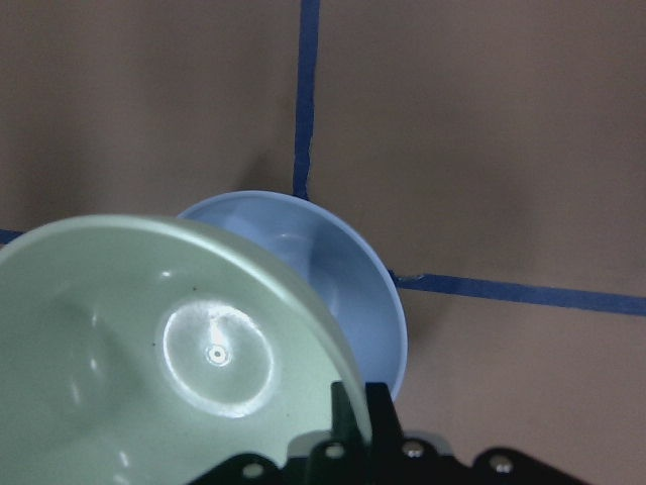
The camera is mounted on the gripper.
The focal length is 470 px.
**what is the distance from camera to the surface at [6, 117] minus the distance to the surface at [577, 287]
Give it in centimetres.**
5.5 centimeters

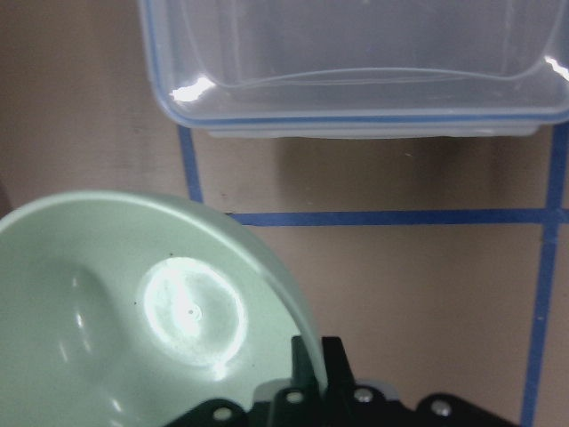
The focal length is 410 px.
**what is the distance from camera to the surface at [469, 289] minus the distance to the surface at [133, 275]
Give it in centimetres.**
10.2 centimeters

